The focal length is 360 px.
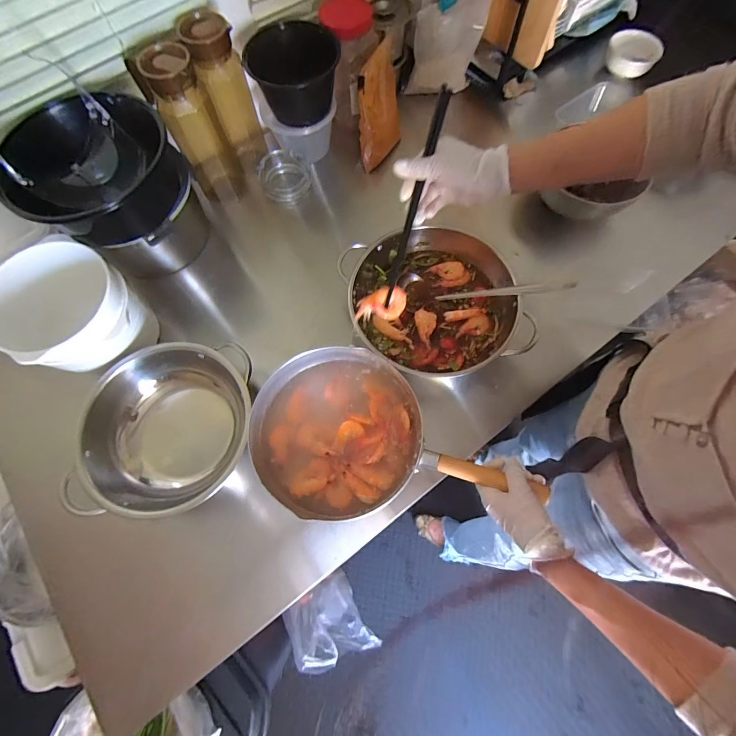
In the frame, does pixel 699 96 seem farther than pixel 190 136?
No

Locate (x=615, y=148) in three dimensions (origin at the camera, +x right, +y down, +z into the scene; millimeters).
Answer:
(259, -230, 375)

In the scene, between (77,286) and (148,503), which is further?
(77,286)

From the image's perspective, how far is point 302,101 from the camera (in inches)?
25.47

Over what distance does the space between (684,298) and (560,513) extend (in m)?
0.99

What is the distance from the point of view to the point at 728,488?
0.23 meters

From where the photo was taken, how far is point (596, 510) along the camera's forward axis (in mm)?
461

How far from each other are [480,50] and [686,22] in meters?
0.66

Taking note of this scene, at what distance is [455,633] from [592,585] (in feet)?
3.33

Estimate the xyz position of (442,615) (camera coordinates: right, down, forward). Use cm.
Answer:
(24.6, 81.5, 118.0)

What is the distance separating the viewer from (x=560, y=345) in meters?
0.74

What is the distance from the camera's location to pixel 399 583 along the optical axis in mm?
1201

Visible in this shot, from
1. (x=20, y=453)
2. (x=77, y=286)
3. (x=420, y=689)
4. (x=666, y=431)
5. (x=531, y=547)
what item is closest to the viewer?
(x=666, y=431)

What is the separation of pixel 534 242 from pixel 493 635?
1194mm

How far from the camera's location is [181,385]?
1.927ft

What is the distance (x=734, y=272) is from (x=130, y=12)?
60.76 inches

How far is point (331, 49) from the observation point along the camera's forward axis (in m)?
0.65

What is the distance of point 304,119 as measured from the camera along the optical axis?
0.67 m

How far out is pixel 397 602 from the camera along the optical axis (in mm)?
1179

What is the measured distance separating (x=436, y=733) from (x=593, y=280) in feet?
4.33

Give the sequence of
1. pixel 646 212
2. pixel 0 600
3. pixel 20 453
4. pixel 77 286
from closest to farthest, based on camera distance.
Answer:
pixel 20 453 < pixel 77 286 < pixel 646 212 < pixel 0 600

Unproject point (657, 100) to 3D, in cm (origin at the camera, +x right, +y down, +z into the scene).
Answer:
(27.1, -25.0, 33.6)

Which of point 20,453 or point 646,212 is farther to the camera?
point 646,212
